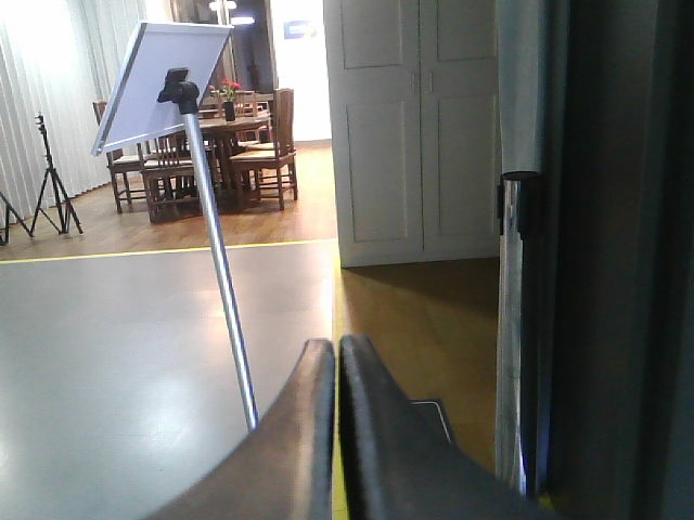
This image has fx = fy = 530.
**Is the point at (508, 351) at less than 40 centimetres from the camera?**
no

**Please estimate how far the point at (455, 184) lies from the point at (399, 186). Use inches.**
Estimated: 12 inches.

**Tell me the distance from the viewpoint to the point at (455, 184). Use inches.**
Looks like 115 inches.

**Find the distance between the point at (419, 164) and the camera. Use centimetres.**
I'd estimate 289 centimetres.

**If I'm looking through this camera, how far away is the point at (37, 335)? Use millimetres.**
It's roughly 2569 millimetres from the lens.

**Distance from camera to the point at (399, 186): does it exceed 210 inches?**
no

